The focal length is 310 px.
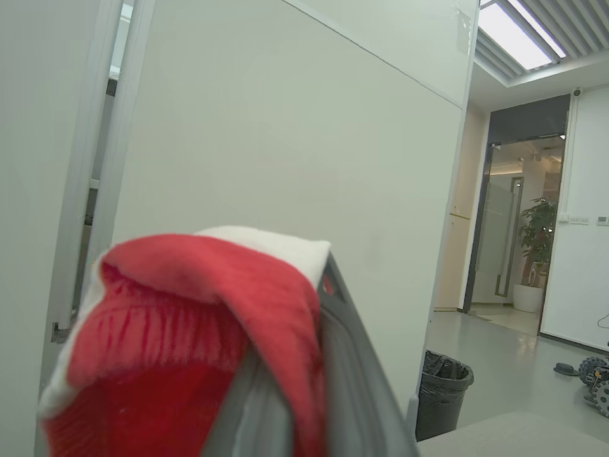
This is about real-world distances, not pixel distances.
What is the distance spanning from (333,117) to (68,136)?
586 mm

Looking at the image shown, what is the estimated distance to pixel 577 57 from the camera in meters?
3.140

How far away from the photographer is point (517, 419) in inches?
28.01

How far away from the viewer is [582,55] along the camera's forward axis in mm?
3099

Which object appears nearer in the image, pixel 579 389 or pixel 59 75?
pixel 59 75

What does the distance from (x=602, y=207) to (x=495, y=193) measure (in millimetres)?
1181

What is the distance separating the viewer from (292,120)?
75.4 cm

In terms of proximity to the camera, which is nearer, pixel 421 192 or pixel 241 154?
pixel 241 154

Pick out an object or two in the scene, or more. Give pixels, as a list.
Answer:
- clothing [178,305]

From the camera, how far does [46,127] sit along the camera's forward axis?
0.506 metres

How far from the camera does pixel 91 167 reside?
548mm

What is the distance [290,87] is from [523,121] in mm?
4335

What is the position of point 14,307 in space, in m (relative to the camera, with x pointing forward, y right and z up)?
(0.501, -0.494, -0.135)

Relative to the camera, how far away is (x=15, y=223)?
0.495m

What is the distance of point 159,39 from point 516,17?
142.73 inches

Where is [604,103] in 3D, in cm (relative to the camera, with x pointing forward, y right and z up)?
(311.9, 308.1, 128.0)

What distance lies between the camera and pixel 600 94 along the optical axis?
3.170 meters

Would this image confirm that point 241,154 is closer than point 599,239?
Yes
